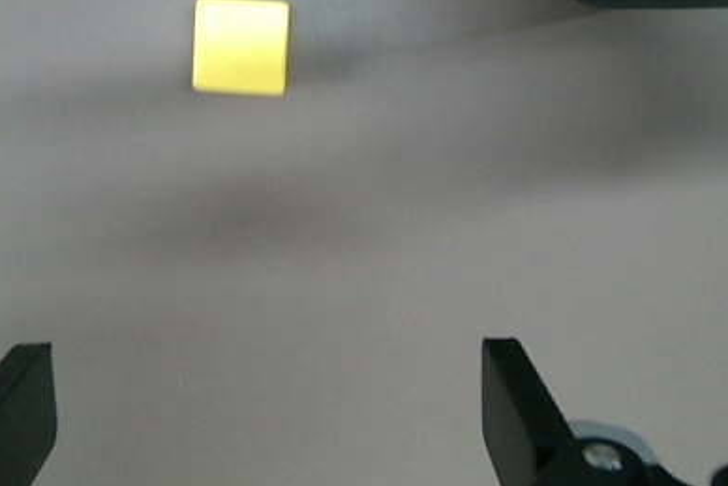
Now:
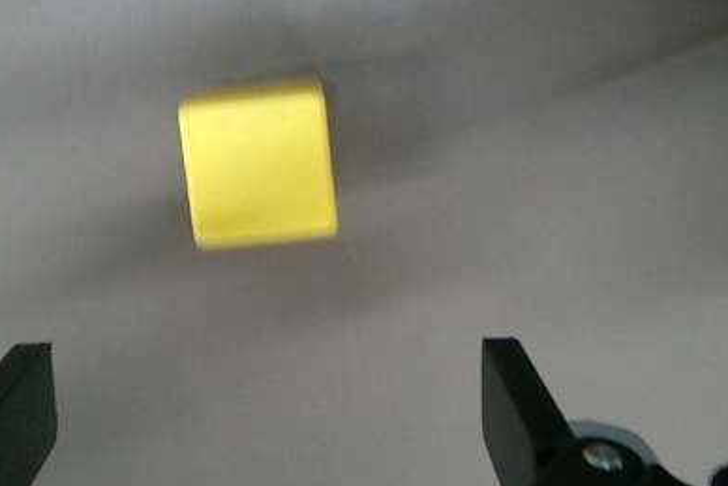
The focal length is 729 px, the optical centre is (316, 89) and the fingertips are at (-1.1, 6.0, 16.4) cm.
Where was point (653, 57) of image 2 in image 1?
[510, 28]
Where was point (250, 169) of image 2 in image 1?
[236, 48]
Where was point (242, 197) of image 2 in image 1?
[228, 64]
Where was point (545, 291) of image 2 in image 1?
[421, 174]
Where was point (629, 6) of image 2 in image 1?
out of view
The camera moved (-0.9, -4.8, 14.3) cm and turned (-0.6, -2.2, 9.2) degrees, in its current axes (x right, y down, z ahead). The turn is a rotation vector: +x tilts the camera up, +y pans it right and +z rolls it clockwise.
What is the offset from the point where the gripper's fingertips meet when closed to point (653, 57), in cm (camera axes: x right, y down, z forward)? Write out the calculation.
Same point in image 1: (510, 28)
Lens distortion: small
With the camera's turn undone = (510, 28) rotated by (0.6, 2.2, -9.2) degrees = (527, -13)
Shift in x = 527 − 653 = -126 px
Pixels from centre = 527 − 316 = 211 px
Depth = (focal length × move right − pixels from centre × move ahead) / shift = (729 × (-0.9) − 211 × 14.3) / (-126) = (-656.1 − 3017.3) / (-126) = -3673.4 / (-126) = 29.2 cm
Right of the camera = (x − centre x) × depth / focal length = (653 − 316) × 29.2 / 729 = 13.5 cm
Down from the camera = (y − centre y) × depth / focal length = (57 − 89) × 29.2 / 729 = -1.3 cm
Offset = (right, down, depth) − fingertips = (13.5, -1.3, 29.2) − (-1.1, 6.0, 16.4) = (14.6, -7.3, 12.8) cm
Would closing now pinch that exact spot? no
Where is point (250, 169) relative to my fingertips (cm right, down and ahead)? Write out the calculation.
Same point in image 1: (236, 48)
Lens distortion: small
With the camera's turn undone = (236, 48) rotated by (0.6, 2.2, -9.2) degrees = (258, 52)
Shift in y = 52 − 169 = -117 px
Pixels from centre = 52 − 89 = -37 px
Depth = (focal length × move down − pixels from centre × move ahead) / shift = (729 × (-4.8) − (-37) × 14.3) / (-117) = (-3499.2 − (-529.1)) / (-117) = -2970.1 / (-117) = 25.4 cm
Right of the camera = (x − centre x) × depth / focal length = (250 − 316) × 25.4 / 729 = -2.3 cm
Down from the camera = (y − centre y) × depth / focal length = (169 − 89) × 25.4 / 729 = 2.8 cm
Offset = (right, down, depth) − fingertips = (-2.3, 2.8, 25.4) − (-1.1, 6.0, 16.4) = (-1.2, -3.2, 9.0) cm
Would closing now pinch that exact spot? no
